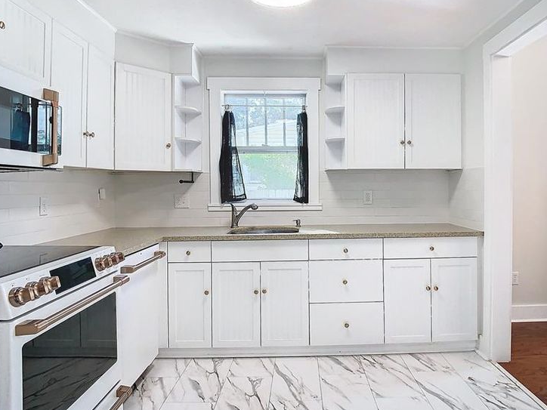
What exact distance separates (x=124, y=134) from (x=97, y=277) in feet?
4.40

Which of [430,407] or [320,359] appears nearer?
[430,407]

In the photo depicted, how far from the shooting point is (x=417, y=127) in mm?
3087

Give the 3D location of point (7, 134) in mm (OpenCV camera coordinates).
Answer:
(-1056, -285, 1621)

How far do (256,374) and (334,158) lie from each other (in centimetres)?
184

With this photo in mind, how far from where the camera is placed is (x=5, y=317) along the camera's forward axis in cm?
135

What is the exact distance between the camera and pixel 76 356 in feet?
5.64

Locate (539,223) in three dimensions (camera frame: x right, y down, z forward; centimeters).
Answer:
(242, 17, 330)

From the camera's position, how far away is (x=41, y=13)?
2.10 m

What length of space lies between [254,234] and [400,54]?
190 cm

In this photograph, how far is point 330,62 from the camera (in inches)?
122

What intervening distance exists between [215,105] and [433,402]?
277cm

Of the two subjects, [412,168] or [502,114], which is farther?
[412,168]

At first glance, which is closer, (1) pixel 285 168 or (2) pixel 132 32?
(2) pixel 132 32

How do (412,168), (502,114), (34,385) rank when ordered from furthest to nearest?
(412,168)
(502,114)
(34,385)

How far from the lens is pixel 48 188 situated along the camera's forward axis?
2574mm

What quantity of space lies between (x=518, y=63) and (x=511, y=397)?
2.76 m

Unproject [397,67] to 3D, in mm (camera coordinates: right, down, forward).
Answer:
(1036, -1143, 3083)

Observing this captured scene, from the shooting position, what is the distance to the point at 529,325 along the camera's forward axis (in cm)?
325

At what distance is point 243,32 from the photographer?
2.83m

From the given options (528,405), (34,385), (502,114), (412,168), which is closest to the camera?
(34,385)

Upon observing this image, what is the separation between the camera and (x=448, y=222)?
336cm

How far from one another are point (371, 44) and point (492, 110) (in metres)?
1.07
